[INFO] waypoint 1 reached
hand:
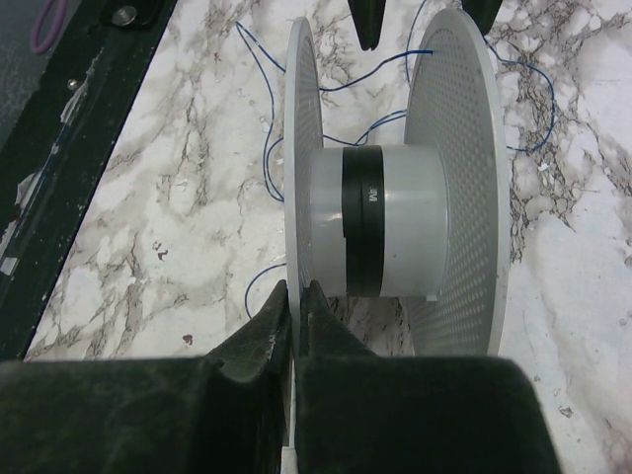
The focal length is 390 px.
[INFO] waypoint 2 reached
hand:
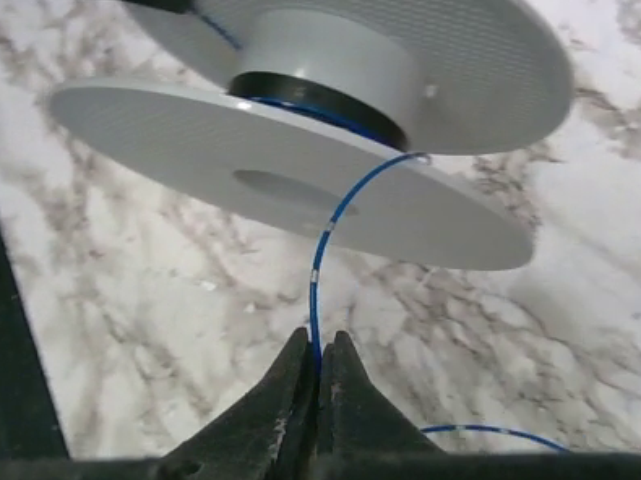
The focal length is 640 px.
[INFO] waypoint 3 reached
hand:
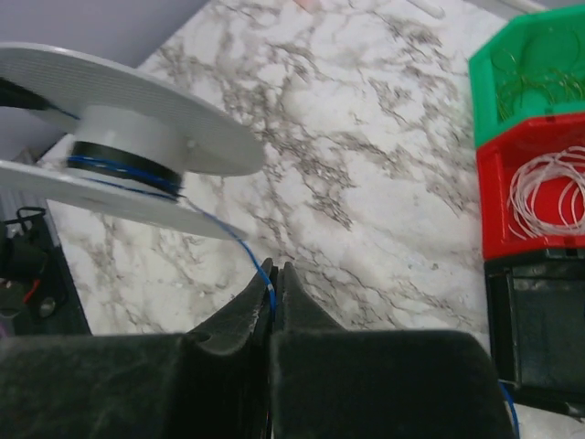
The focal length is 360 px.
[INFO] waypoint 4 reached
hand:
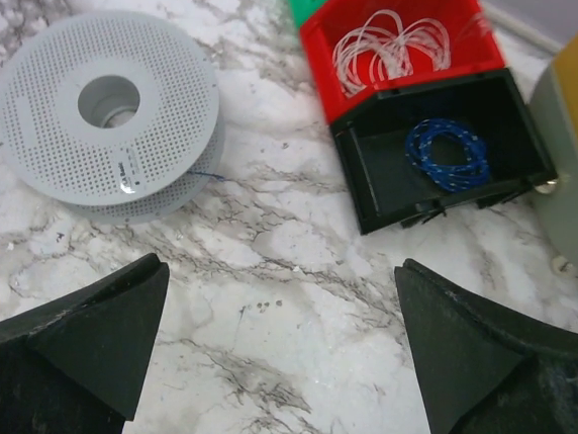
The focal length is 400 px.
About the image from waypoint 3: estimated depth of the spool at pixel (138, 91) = 21 centimeters
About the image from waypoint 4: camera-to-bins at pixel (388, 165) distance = 43 centimeters
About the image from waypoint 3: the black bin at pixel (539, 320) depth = 33 centimeters
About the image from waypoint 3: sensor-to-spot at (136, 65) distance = 74 centimeters
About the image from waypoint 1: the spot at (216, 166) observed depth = 36 centimeters
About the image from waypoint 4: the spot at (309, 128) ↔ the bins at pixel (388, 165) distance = 10 centimeters
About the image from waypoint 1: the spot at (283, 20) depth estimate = 42 centimeters
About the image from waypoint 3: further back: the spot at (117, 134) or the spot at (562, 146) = The spot at (562, 146)
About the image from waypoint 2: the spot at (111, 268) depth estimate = 53 centimeters
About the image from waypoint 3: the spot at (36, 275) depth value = 58 centimeters
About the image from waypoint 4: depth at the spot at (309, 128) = 44 centimeters
